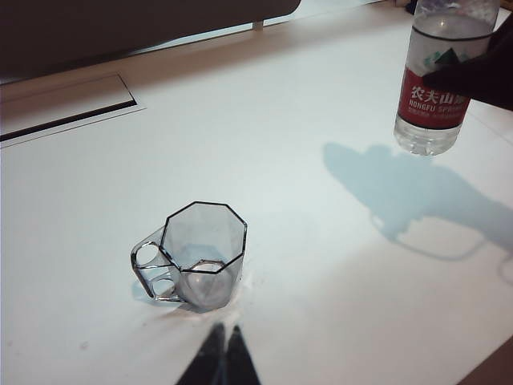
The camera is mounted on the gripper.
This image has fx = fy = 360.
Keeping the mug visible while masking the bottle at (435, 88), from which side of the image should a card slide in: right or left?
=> right
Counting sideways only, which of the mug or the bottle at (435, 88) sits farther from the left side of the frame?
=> the bottle
